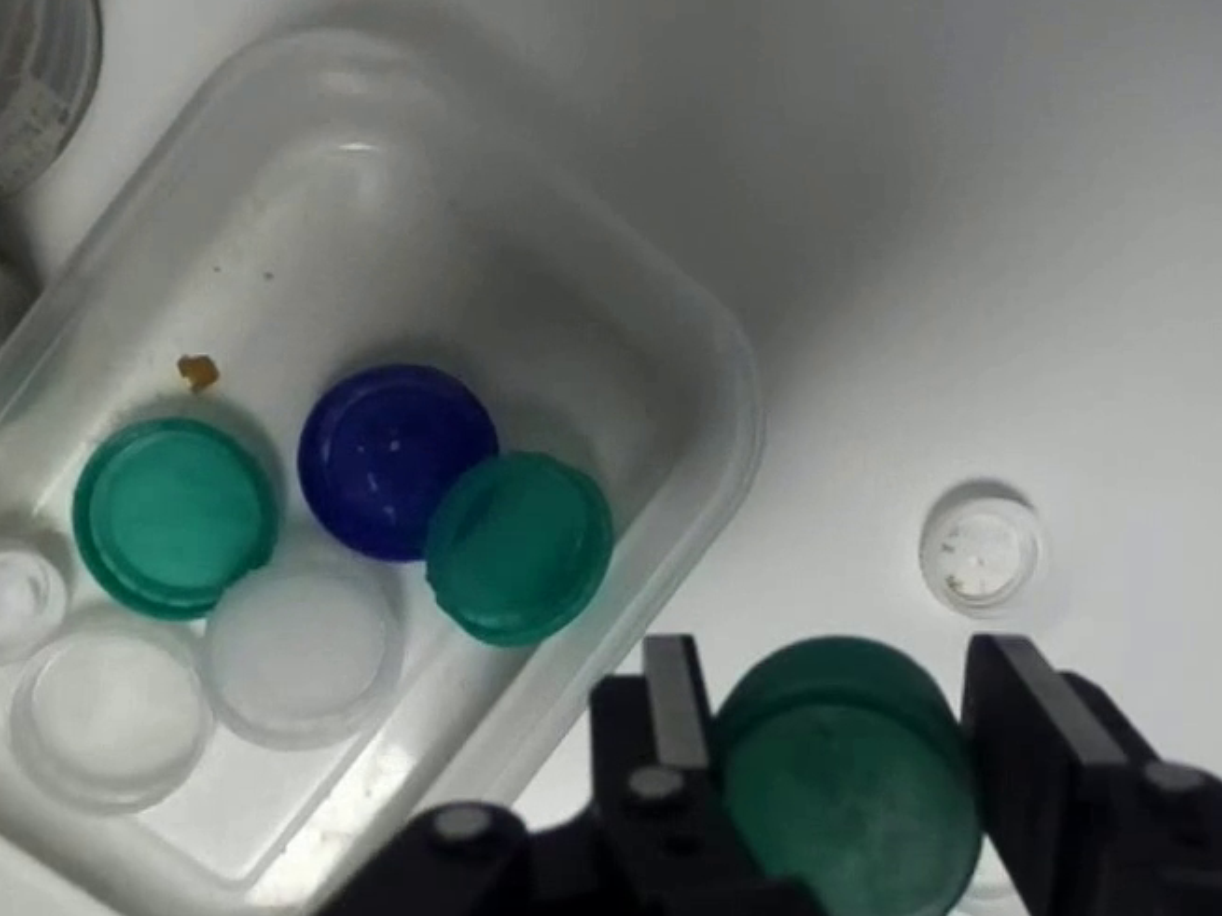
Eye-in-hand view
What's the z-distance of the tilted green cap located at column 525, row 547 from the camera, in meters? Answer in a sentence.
In camera coordinates, the tilted green cap located at column 525, row 547 has a depth of 0.261 m.
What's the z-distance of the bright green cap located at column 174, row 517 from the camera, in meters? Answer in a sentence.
In camera coordinates, the bright green cap located at column 174, row 517 has a depth of 0.258 m.
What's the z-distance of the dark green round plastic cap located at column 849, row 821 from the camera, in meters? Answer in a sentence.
In camera coordinates, the dark green round plastic cap located at column 849, row 821 has a depth of 0.155 m.
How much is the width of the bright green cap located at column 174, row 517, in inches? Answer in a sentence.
The span of the bright green cap located at column 174, row 517 from edge to edge is 1.6 in.
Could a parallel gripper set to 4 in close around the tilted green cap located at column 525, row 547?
yes
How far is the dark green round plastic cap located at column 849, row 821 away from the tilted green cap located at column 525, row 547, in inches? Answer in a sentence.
The tilted green cap located at column 525, row 547 lies at a distance from the dark green round plastic cap located at column 849, row 821 of about 4.7 in.
